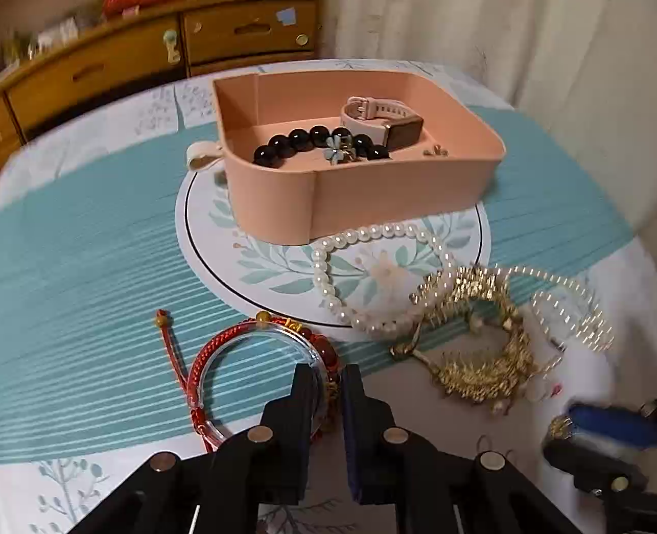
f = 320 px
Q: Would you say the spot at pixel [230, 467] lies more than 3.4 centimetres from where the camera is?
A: Yes.
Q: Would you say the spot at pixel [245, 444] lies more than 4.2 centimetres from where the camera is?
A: Yes.
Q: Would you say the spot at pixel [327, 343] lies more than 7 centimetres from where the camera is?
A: Yes.
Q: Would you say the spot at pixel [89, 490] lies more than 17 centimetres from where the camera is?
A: No.
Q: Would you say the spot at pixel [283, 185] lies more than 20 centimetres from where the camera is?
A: No.
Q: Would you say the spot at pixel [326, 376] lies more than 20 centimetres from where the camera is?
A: No.
